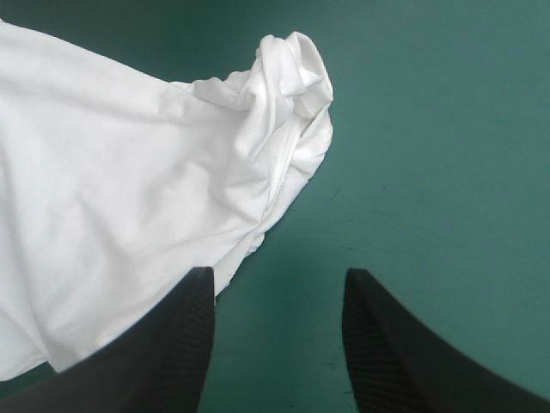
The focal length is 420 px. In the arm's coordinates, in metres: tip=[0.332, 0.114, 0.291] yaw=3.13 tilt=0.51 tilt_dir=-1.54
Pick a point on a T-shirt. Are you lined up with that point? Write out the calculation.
T-shirt: pixel (288, 77)
Spot straight below the gripper: (280, 268)
Error right in the picture ~ 0.003 m
Error up in the picture ~ 0.142 m
Picture right, in the arm's axes = (cos(yaw), sin(yaw)) = (cos(3.13), sin(3.13)) = (-1.000, 0.012)
Picture up, in the arm's axes = (-sin(yaw), cos(yaw)) = (-0.012, -1.000)
Move = error right * picture right + error up * picture up = 0.003 * (-1.000, 0.012) + 0.142 * (-0.012, -1.000) = (-0.005, -0.142) m
Target = tip + move = (0.332, 0.114) + (-0.005, -0.142) = (0.327, -0.028) m
Distance to move = sqrt((-0.005)**2 + (-0.142)**2) = 0.142 m
Lined up (within 0.02 m)? 0.142 >= 0.02, so no
